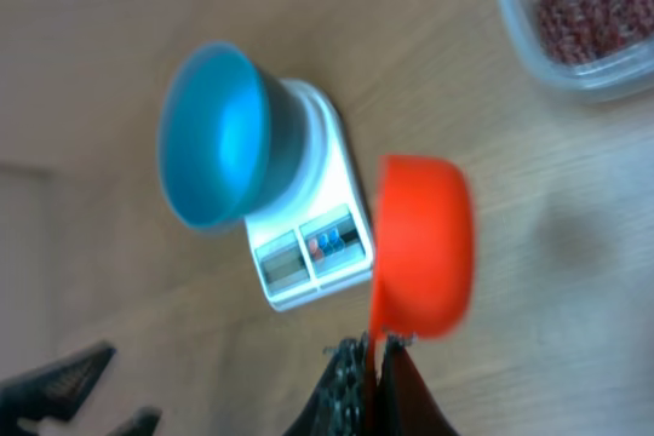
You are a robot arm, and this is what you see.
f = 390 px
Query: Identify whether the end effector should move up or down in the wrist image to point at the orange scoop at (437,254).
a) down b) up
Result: b
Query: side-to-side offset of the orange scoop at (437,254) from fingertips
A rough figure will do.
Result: Right by 14 millimetres
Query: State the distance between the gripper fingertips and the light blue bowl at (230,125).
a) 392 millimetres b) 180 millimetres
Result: a
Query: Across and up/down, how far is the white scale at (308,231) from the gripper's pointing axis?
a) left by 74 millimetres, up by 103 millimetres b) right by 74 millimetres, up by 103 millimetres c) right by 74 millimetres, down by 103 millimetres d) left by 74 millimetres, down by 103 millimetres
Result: d
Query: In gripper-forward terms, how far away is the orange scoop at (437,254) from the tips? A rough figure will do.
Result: 14 millimetres
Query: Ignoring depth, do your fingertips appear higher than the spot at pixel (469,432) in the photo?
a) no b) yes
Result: b
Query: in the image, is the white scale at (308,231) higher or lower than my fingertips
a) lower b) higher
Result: b
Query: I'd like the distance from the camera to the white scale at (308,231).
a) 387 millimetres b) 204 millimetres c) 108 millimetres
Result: a
